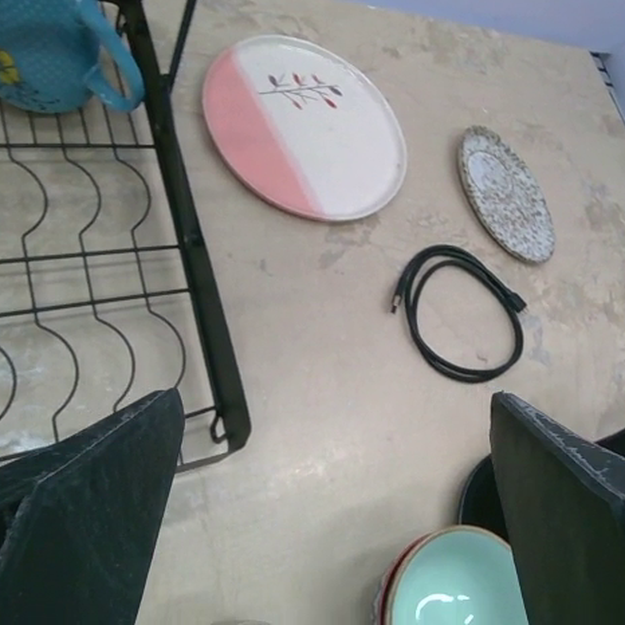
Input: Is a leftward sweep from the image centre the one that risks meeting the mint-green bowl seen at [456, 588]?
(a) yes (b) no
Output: b
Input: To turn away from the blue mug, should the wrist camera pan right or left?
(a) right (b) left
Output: a
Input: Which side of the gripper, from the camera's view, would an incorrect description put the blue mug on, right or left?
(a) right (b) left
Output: a
